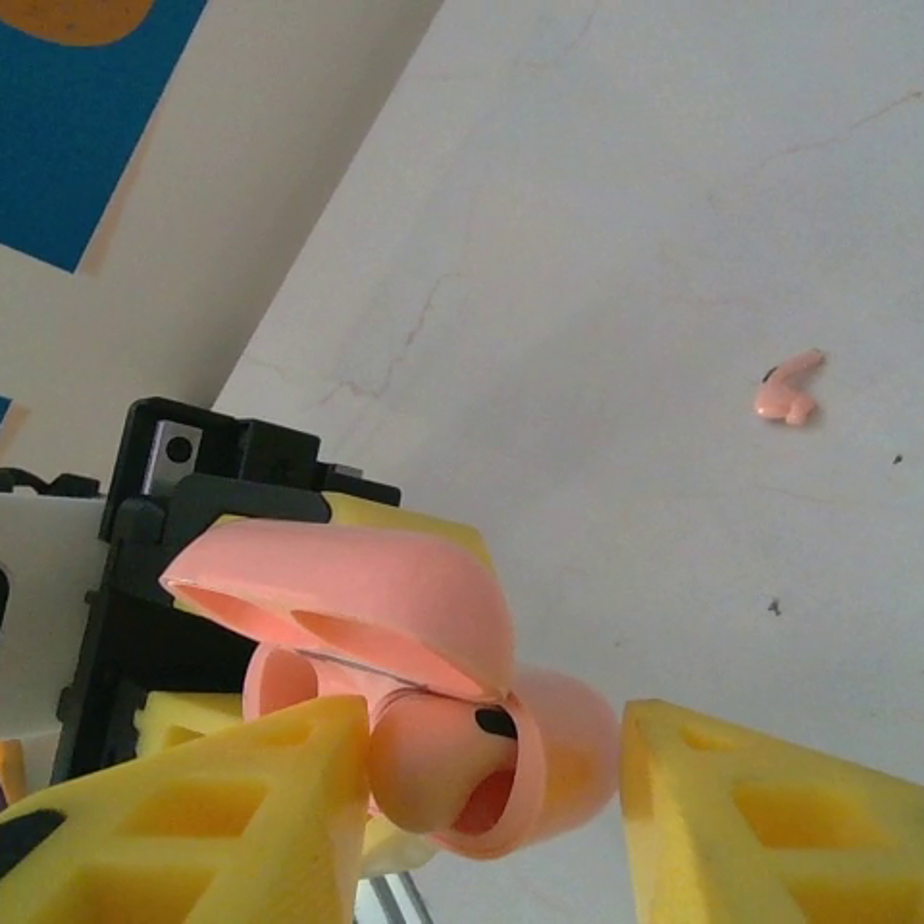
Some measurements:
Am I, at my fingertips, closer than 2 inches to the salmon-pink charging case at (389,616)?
yes
